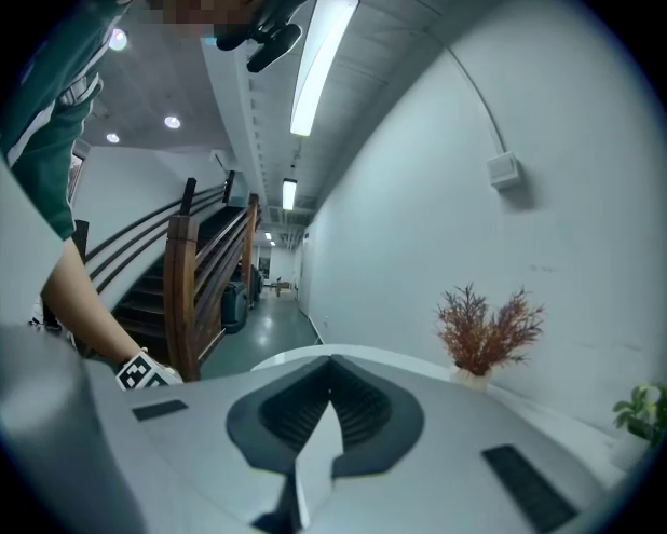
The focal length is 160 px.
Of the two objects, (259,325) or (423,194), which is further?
(259,325)

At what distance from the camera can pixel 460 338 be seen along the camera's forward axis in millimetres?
278

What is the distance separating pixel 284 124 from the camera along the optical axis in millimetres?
1458

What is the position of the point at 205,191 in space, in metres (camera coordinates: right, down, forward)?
(-2.996, -1.808, 3.069)

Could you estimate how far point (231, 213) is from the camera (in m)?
3.802

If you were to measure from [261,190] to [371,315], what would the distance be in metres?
2.899

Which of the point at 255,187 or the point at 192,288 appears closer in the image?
the point at 192,288

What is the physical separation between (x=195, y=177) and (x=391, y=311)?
4.271 m

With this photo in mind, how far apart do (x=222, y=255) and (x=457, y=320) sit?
7.692 feet

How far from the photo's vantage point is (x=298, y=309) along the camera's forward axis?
3877mm

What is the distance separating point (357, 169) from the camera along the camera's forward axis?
138.0cm

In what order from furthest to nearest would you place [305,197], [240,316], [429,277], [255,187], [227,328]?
1. [305,197]
2. [255,187]
3. [240,316]
4. [227,328]
5. [429,277]

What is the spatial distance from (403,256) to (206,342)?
209.7 cm

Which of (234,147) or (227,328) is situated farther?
(227,328)

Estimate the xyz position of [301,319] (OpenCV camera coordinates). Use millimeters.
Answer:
(-627, 1040, 3073)

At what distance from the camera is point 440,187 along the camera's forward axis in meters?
0.547

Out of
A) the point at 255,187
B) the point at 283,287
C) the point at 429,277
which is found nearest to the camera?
the point at 429,277

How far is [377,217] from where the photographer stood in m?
1.019

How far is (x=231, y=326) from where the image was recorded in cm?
208.3

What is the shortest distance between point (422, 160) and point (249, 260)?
295.6 centimetres

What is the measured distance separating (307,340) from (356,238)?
1666 millimetres

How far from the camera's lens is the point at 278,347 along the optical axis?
1899mm

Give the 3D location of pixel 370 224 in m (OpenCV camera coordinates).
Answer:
(0.258, -0.293, 1.100)
